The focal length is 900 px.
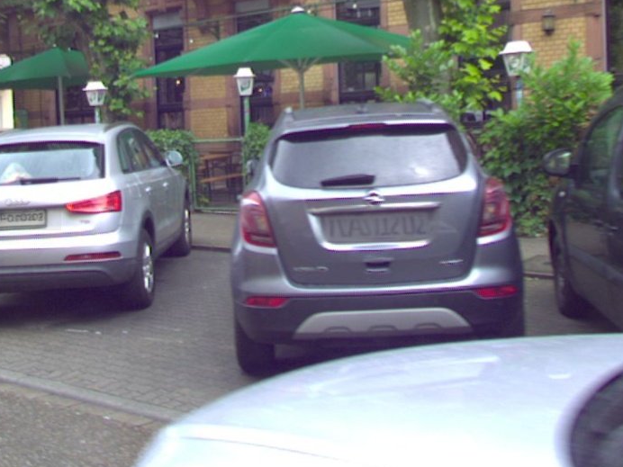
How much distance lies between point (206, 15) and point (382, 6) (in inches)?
161

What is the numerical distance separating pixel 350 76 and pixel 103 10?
4867 mm

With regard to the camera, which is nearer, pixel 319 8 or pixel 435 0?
pixel 435 0

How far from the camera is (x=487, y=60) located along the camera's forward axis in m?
11.8

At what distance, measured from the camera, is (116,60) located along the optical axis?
49.7 ft

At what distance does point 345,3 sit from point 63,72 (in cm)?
543

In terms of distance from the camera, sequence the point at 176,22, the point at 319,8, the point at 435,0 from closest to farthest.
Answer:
1. the point at 435,0
2. the point at 319,8
3. the point at 176,22

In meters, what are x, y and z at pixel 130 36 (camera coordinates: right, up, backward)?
(-3.22, 3.40, -15.52)

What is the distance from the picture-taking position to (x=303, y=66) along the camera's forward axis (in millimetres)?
14156

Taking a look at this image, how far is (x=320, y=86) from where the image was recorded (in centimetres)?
1650

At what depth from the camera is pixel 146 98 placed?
15737 millimetres

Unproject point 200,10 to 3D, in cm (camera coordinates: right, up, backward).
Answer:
(-224, 439, -1778)

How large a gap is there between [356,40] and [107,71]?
16.7 ft

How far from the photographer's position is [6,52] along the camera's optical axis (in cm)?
2218

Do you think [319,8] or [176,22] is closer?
[319,8]

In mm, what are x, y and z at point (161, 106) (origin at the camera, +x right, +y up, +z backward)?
(-3267, 2689, -19244)

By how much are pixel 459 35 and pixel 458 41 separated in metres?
0.10

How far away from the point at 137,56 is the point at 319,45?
175 inches

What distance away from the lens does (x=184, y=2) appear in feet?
57.4

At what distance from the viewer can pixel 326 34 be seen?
43.9 feet

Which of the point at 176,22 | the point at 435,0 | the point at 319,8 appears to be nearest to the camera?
the point at 435,0

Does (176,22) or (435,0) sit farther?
(176,22)

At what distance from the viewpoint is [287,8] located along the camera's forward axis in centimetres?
1667
